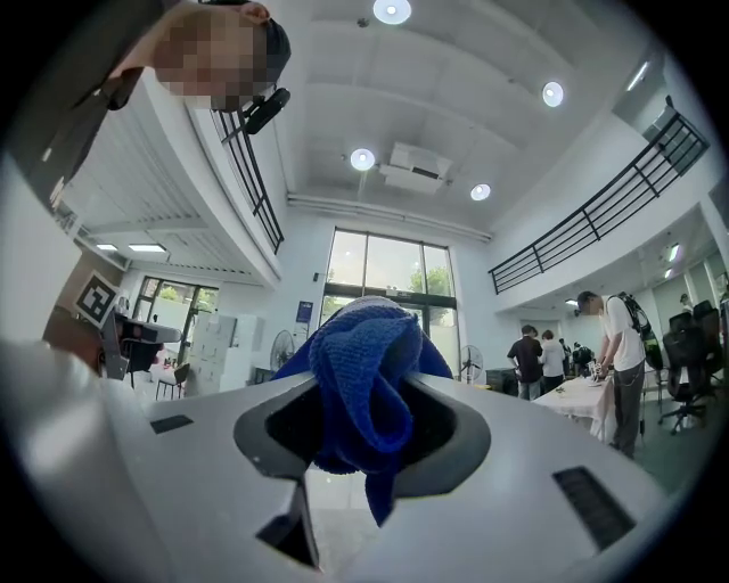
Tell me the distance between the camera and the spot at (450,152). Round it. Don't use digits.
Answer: Three hundred forty-five centimetres.
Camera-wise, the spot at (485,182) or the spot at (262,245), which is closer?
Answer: The spot at (262,245).
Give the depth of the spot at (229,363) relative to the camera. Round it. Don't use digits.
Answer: Two hundred thirty-seven centimetres.
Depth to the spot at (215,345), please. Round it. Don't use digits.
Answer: Two hundred forty-four centimetres.
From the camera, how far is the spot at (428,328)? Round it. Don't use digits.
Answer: Three hundred ninety-one centimetres.
